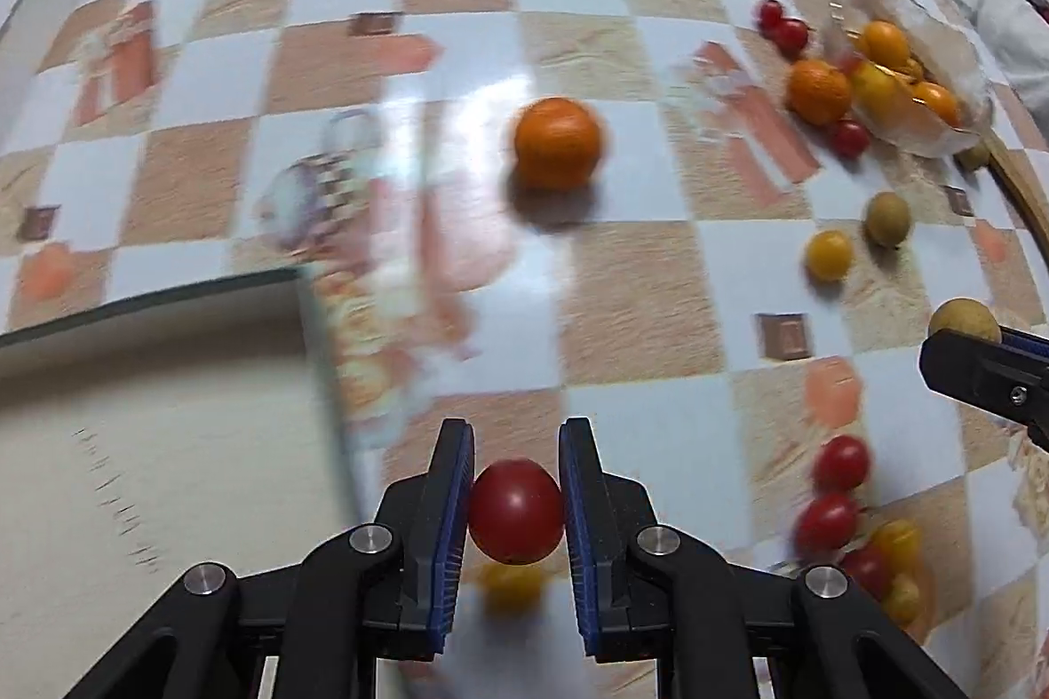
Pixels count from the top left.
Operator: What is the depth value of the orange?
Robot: 19.6 cm
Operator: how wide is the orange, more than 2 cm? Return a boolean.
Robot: true
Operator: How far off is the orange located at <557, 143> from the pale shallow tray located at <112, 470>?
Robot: 20.9 cm
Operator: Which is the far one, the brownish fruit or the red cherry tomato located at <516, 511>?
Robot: the brownish fruit
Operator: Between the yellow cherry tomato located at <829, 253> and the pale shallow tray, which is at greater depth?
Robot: the yellow cherry tomato
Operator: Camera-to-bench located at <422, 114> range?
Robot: 23.4 cm
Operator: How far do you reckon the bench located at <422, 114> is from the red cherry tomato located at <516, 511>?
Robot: 18.5 cm
